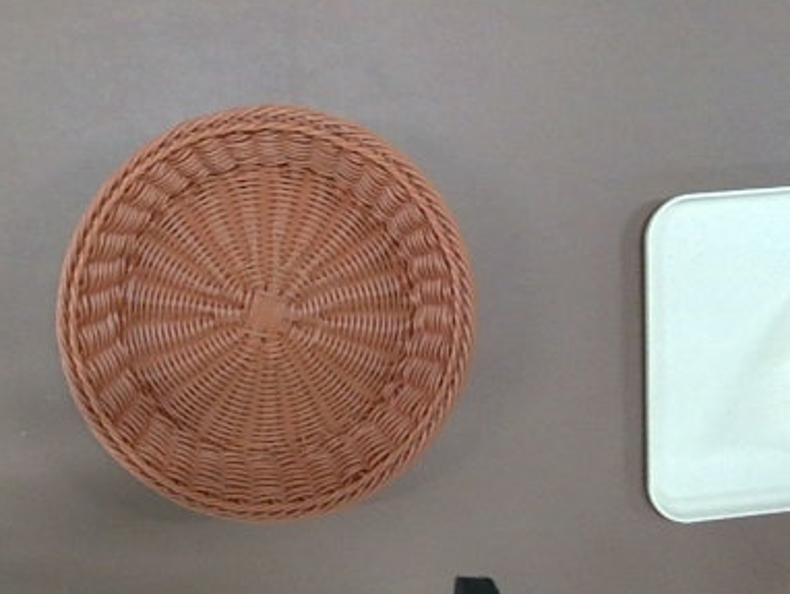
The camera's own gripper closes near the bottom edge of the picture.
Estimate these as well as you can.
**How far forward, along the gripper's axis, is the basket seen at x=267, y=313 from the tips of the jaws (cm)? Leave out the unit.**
44.4

